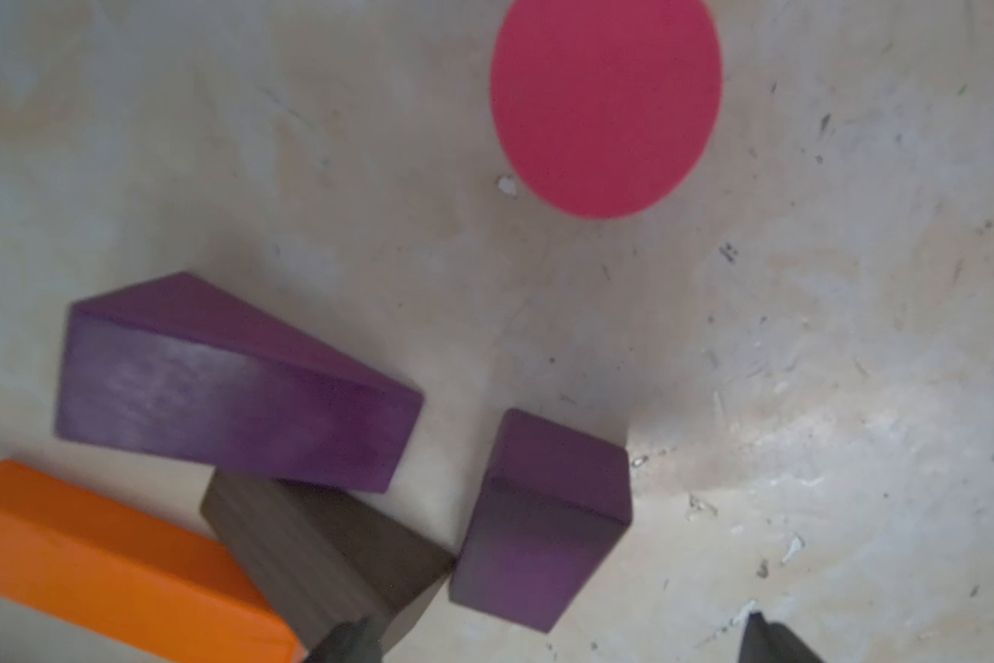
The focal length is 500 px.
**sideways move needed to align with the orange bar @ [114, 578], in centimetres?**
10.8 centimetres left

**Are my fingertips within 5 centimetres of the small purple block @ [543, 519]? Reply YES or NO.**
YES

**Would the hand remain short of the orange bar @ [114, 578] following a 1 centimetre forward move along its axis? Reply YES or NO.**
YES

